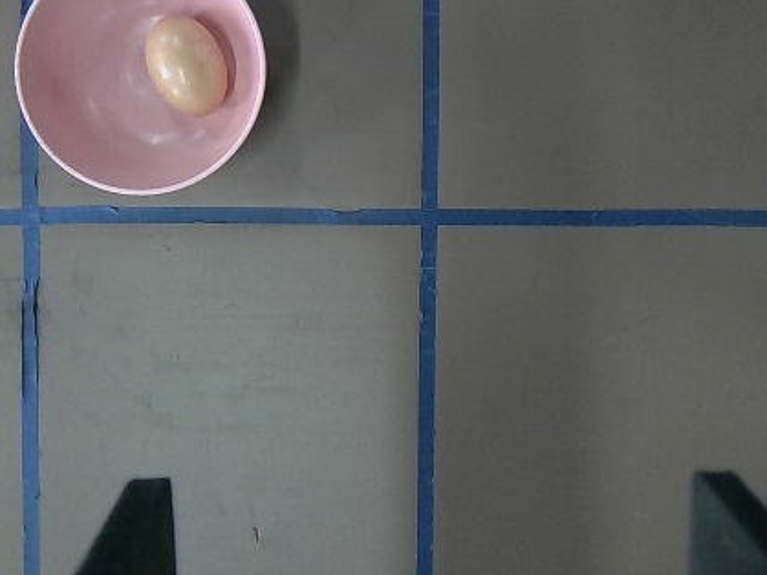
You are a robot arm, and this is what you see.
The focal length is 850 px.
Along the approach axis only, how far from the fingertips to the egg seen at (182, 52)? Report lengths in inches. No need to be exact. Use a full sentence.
Projected onto the approach axis, the distance from the fingertips to the egg seen at (182, 52) comes to 13 in.
